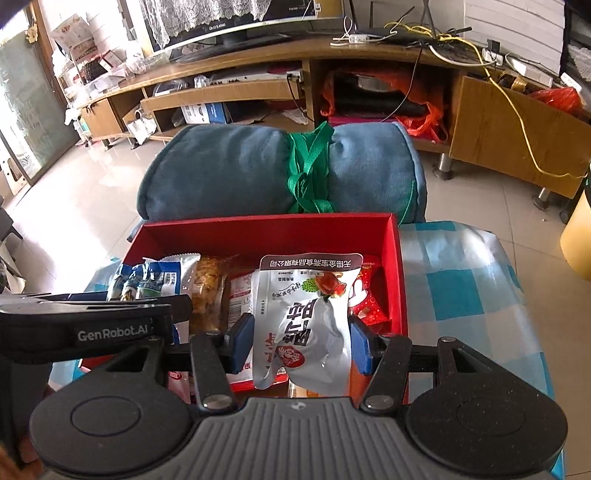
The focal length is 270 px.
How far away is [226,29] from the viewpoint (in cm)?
69.8

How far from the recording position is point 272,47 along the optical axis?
2.138 ft

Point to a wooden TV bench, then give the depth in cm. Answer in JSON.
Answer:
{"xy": [259, 85], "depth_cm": 63.8}

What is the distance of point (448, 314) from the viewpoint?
0.765ft

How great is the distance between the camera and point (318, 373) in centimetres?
12.5

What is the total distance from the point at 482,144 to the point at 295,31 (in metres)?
0.781

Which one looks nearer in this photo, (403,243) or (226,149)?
(403,243)

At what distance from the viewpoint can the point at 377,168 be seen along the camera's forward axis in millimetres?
299

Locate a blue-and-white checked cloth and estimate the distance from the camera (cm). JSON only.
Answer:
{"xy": [458, 288], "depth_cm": 24.6}

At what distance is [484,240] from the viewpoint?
0.266 meters

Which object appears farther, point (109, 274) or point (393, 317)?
point (109, 274)

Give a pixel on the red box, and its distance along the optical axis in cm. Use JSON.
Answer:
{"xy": [266, 229], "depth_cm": 26.6}

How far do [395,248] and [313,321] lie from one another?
0.109 metres

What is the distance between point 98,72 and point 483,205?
1.969 meters

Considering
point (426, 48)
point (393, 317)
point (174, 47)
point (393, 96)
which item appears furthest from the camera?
point (174, 47)

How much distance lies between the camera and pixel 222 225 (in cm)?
27.0

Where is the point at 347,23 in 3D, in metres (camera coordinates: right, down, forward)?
(0.136, -0.645, 0.548)

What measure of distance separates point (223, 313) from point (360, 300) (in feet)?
0.429

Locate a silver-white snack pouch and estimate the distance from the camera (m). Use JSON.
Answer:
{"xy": [310, 318], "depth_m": 0.137}

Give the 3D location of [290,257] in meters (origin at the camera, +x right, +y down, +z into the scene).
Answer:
(-0.005, 0.000, 0.163)

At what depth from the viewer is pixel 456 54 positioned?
1.515 ft
